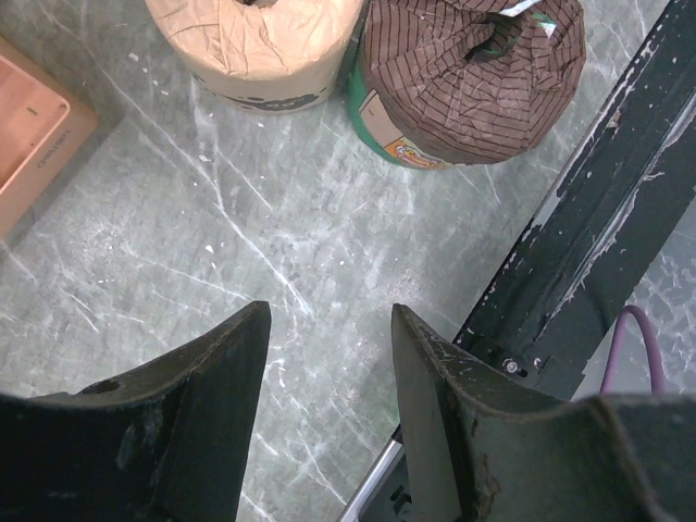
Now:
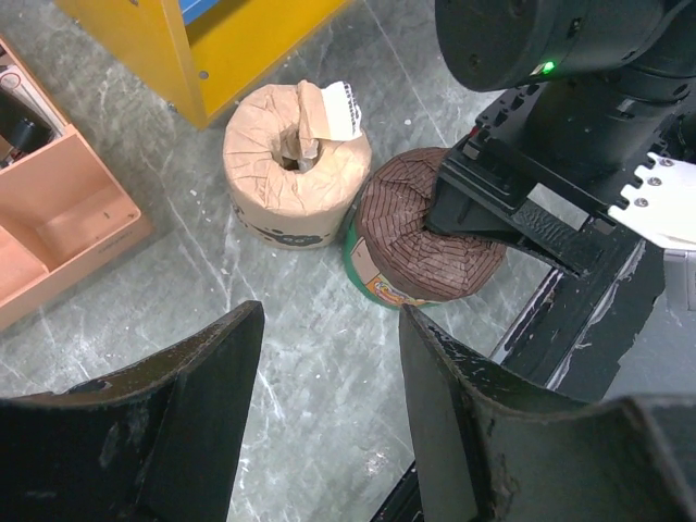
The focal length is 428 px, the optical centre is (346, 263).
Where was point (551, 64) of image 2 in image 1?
out of view
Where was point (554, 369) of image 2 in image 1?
[615, 210]
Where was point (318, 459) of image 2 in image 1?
[356, 347]
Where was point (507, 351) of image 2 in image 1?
[560, 197]
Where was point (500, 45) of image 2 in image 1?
out of view
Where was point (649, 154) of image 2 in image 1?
out of view
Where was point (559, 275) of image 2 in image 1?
[628, 88]
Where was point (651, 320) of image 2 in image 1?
out of view
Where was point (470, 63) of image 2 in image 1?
moved
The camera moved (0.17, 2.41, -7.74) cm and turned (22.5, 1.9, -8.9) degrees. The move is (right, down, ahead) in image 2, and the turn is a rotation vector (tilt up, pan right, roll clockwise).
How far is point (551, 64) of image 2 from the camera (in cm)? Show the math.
Same point in image 1: out of view, so can't triangulate
Depth ~ 13.7 cm
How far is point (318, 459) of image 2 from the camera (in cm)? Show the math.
Same point in image 1: (356, 347)
Lens distortion: small
With the camera's turn undone = (356, 347) rotated by (-22.5, -1.9, 8.9) degrees = (312, 546)
Parallax in y = 546 - 459 = 87 px
Pixels from centre = 546 - 263 = 283 px
Depth = (focal length * move down - pixels from centre * move ahead) / parallax = (428 * 2.41 - 283 * (-7.74)) / 87 = (1031.48 - (-2190.42)) / 87 = 3221.9 / 87 = 37.0 cm
